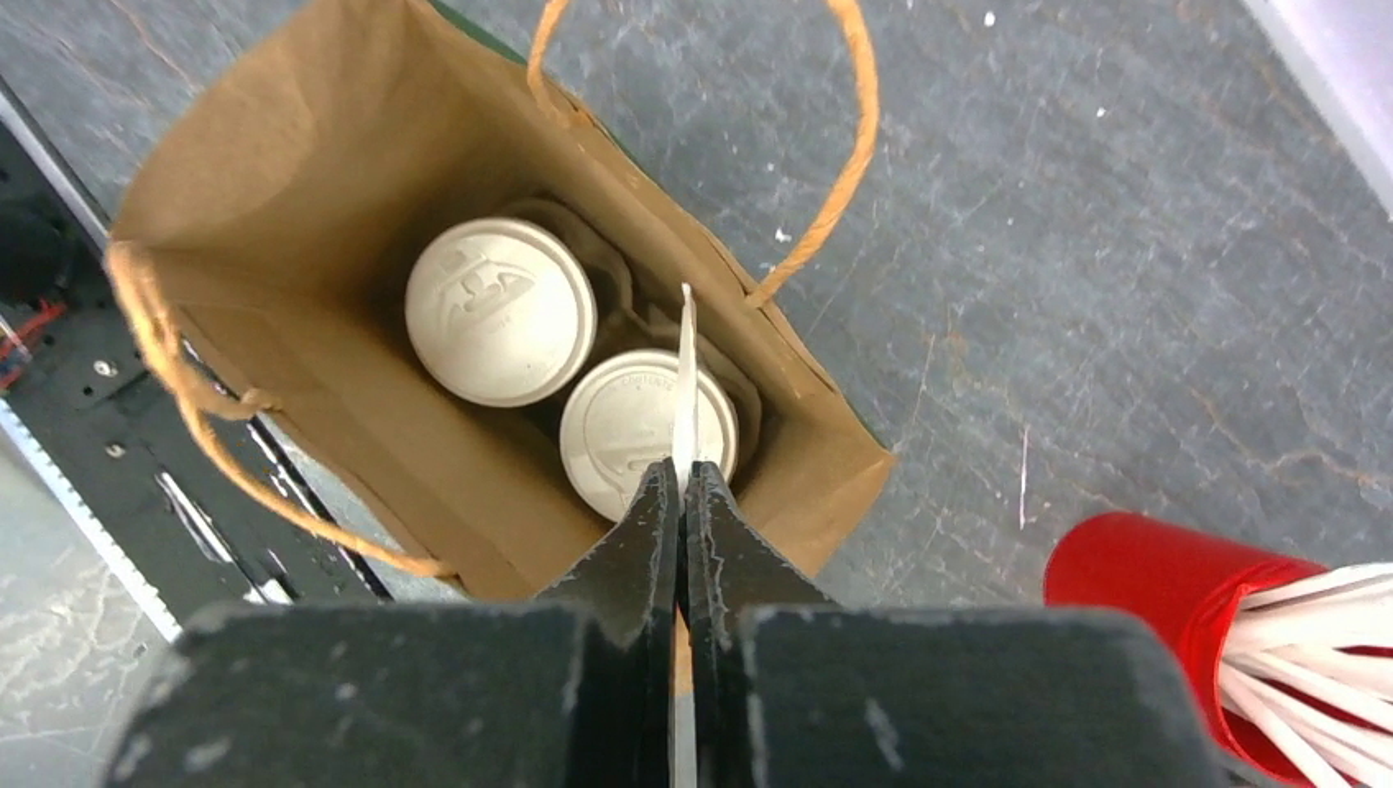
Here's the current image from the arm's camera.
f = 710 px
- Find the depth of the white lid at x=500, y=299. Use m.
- The white lid at x=500, y=299 appears at a camera distance of 0.327 m.
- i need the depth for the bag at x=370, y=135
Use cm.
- From where the picture was taken, the bag at x=370, y=135 is about 25.1 cm away.
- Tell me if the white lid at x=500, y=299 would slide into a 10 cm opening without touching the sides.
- yes
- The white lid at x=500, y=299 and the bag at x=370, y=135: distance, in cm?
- The distance separating the white lid at x=500, y=299 and the bag at x=370, y=135 is roughly 9.4 cm.
